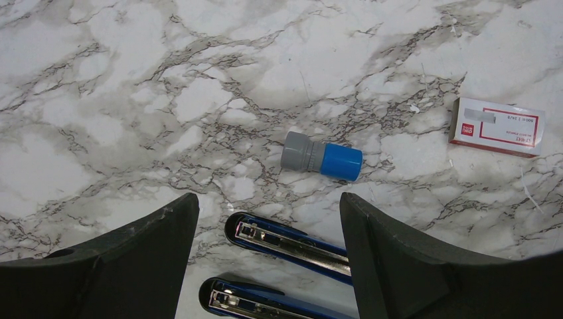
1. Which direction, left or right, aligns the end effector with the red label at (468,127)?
right
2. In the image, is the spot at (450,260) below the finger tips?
yes
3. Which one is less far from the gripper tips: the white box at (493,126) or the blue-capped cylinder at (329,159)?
the blue-capped cylinder
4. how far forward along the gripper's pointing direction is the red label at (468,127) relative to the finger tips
95 mm
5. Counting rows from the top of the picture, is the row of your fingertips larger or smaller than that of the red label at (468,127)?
larger
